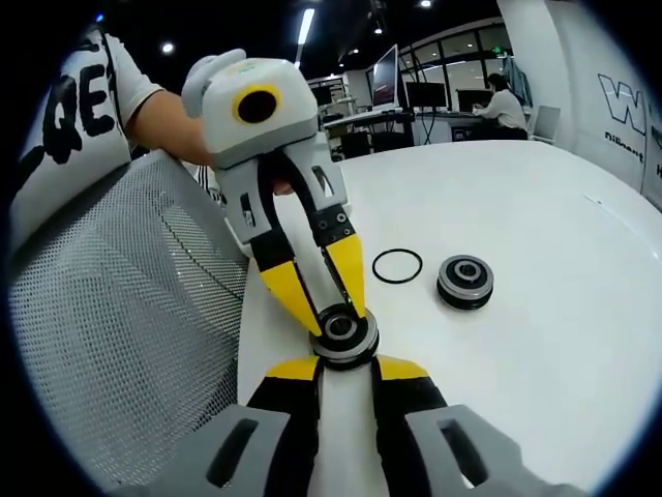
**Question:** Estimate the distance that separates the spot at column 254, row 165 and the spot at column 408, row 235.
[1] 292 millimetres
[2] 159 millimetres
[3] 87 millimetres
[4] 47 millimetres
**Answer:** 2

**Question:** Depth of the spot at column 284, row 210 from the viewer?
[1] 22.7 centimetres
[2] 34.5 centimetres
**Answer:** 2

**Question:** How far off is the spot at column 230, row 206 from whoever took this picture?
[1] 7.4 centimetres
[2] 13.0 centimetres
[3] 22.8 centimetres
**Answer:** 2

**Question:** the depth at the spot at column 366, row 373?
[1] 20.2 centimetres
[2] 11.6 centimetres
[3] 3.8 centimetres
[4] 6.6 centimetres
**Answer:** 2

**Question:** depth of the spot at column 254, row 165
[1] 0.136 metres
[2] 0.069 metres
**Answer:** 1

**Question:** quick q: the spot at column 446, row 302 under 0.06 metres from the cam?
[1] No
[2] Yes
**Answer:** 1

